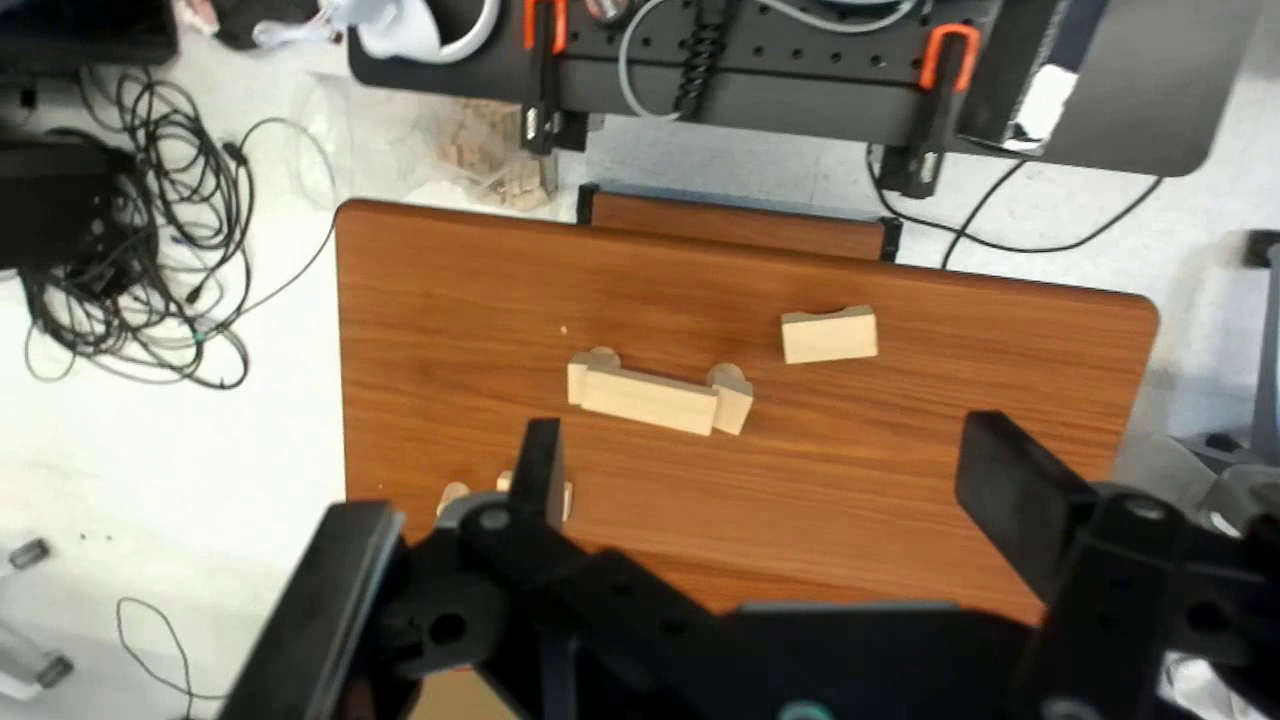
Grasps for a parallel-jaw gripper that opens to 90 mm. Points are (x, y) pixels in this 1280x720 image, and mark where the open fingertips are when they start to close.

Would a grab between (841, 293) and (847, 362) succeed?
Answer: Yes

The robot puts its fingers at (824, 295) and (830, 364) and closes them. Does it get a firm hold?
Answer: Yes

